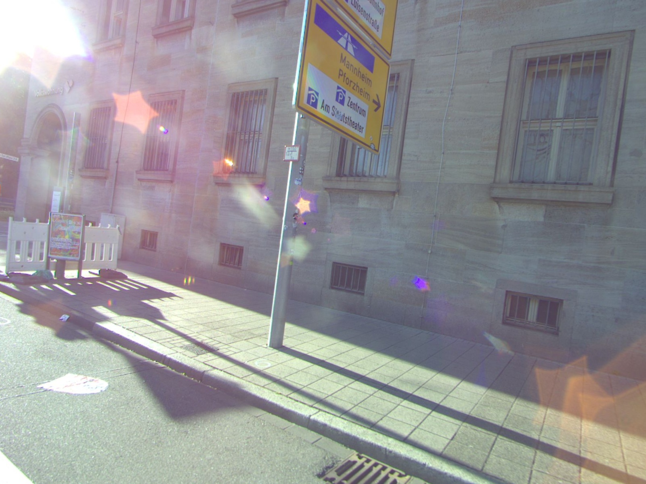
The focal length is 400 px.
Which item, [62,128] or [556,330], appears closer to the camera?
[556,330]

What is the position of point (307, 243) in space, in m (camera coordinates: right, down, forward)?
(-0.33, 0.02, 8.49)

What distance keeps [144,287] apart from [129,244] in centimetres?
455

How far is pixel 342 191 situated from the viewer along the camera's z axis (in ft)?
26.3

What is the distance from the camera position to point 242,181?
31.4 feet

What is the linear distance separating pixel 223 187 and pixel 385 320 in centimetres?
527

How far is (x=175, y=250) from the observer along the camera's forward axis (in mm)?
10993

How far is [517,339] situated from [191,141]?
911 centimetres

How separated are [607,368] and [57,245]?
9766 mm

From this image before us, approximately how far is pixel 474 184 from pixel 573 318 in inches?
99.2

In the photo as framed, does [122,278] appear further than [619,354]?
Yes

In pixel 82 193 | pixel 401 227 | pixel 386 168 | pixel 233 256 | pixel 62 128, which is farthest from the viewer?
pixel 62 128

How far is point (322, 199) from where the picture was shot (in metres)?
8.37

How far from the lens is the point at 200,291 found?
846 centimetres

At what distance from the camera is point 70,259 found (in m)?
8.12

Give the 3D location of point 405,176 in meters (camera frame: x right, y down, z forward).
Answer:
(1.53, -1.17, 7.35)

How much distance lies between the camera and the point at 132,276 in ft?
31.3

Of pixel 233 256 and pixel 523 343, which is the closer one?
pixel 523 343

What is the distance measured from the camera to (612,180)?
5.52 m

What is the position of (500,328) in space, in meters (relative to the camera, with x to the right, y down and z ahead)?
(2.86, 1.34, 6.22)

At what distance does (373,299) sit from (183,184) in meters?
6.39

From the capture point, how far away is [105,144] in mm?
13680

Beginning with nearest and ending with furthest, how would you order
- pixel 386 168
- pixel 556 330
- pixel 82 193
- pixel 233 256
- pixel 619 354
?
pixel 619 354 < pixel 556 330 < pixel 386 168 < pixel 233 256 < pixel 82 193
